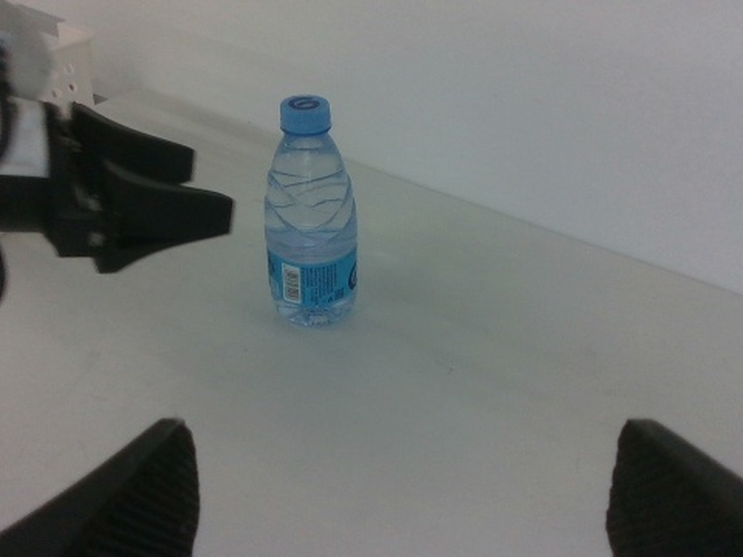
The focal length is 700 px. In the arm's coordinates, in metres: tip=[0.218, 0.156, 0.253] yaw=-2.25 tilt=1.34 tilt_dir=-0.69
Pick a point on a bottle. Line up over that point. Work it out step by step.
Bottle: pixel (311, 218)
Where the gripper would land: below the picture
Error right in the picture ≈ -0.042 m
Error up in the picture ≈ 0.322 m
Picture right, in the arm's axes = (cos(yaw), sin(yaw)) = (cos(-2.25), sin(-2.25)) = (-0.628, -0.778)
Picture up, in the arm's axes = (-sin(yaw), cos(yaw)) = (0.778, -0.628)
Move = error right × picture right + error up × picture up = -0.042 × (-0.628, -0.778) + 0.322 × (0.778, -0.628) = (0.277, -0.170) m
Goal = tip + move = (0.218, 0.156) + (0.277, -0.170) = (0.495, -0.014) m
Distance to move = √(0.277² + (-0.170)²) = 0.325 m
Lined up before moving (within 0.02 m)? 0.325 ≥ 0.02, so no
